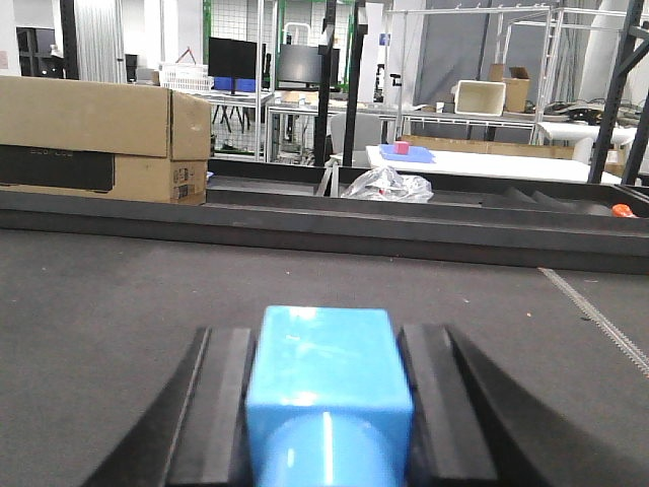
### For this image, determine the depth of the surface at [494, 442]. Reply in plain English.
The surface at [494, 442] has a depth from the camera of 80 mm.

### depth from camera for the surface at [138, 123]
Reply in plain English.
From the lens, the surface at [138, 123] is about 955 mm away.

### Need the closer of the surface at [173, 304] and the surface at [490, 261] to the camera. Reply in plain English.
Looking at the surface at [173, 304] and the surface at [490, 261], the camera sits closer to the surface at [173, 304].

